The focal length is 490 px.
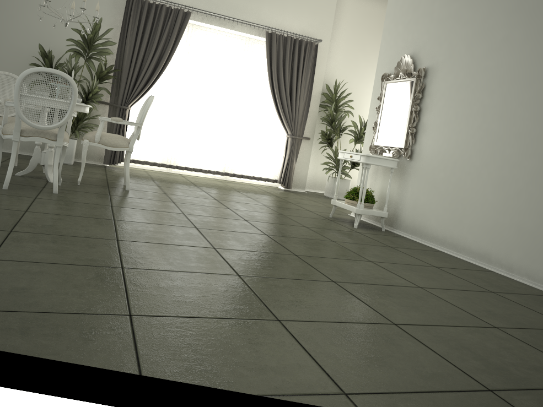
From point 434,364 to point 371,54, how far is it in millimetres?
8019

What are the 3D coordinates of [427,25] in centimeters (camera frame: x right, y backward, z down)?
(173, -524, -197)

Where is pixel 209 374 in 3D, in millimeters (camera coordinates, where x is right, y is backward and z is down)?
(-190, -1552, 524)

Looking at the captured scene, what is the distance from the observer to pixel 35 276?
214 cm

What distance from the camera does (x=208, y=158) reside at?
7.91 m

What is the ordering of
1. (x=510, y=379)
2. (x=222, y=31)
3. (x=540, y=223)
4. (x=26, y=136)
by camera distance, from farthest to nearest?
(x=222, y=31) → (x=26, y=136) → (x=540, y=223) → (x=510, y=379)

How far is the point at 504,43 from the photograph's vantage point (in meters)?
4.21

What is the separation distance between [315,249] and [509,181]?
1.75 meters

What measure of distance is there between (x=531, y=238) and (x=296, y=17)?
5.76 metres

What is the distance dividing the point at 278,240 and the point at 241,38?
16.4 ft

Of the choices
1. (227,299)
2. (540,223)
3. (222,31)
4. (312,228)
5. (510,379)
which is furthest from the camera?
(222,31)

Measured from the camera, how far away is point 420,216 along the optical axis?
5066mm

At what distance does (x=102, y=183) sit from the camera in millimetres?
5453

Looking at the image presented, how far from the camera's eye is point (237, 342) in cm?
182

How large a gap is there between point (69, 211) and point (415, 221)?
3.37 metres

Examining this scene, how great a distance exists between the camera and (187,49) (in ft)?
24.8

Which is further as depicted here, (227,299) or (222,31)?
(222,31)

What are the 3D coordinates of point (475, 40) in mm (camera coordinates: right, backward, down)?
(1952, -4539, -1557)

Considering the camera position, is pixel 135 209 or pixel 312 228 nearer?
pixel 135 209

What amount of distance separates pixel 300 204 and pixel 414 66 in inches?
93.1

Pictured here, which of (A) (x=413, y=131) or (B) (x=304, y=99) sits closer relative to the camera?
(A) (x=413, y=131)

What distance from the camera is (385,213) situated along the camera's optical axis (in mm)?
5342

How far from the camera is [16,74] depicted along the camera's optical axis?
271 inches
